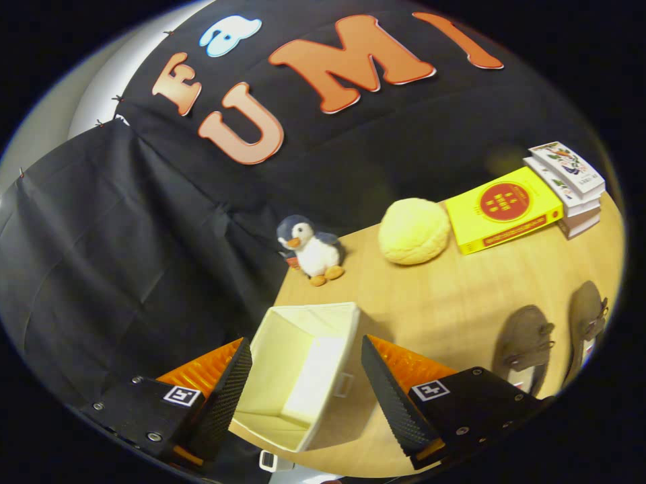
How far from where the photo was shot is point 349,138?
568 millimetres

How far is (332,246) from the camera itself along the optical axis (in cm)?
58.1

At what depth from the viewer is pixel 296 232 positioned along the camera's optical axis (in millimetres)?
541

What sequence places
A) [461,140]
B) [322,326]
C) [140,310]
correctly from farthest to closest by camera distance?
[140,310] → [461,140] → [322,326]

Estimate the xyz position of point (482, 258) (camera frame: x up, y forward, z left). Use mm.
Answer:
(-34, 366, -327)

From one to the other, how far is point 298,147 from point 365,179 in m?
0.241

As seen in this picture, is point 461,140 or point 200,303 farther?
point 200,303

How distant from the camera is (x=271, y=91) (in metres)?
0.493

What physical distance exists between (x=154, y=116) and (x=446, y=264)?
1.278m

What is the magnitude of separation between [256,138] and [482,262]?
2.474 feet

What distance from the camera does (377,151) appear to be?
1.885ft

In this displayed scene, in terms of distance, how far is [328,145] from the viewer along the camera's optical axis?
0.606 metres

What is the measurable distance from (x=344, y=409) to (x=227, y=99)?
922 mm

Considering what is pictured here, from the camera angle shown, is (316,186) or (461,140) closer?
(461,140)

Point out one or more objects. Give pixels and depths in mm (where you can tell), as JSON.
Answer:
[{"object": "round yellow cushion", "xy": [413, 230], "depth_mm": 407}, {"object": "yellow book", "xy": [504, 208]}, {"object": "cream fabric storage box", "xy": [299, 370], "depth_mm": 385}, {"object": "plush penguin", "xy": [312, 250], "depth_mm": 568}, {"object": "wooden table", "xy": [460, 289], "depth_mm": 353}]

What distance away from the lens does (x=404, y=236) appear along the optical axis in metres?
0.414

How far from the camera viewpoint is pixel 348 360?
9.04 inches

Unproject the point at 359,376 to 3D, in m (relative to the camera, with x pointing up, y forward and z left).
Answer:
(-0.203, 0.240, -0.053)
